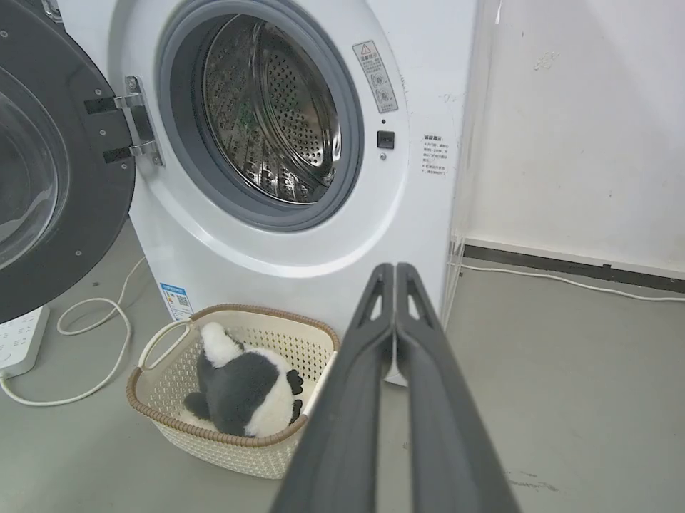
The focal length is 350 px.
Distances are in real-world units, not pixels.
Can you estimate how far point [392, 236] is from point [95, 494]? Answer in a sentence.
The 3D distance between point [95, 494] and point [392, 236] comes to 23.9 inches.
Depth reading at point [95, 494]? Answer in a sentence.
As far as I can tell, point [95, 494] is 22.5 inches from the camera.
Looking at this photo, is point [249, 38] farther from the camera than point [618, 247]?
No
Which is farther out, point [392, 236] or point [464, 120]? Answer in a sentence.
Comparing how far point [392, 236] and point [464, 120] are from the camera, the farther is point [392, 236].
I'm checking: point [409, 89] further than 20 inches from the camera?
No
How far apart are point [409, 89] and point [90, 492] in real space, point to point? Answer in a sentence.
Going straight from point [409, 89] to point [90, 492] covers 29.5 inches.
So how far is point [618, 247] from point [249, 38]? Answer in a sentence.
A string stretched from point [618, 247] to point [249, 38] would measure 38.7 inches.
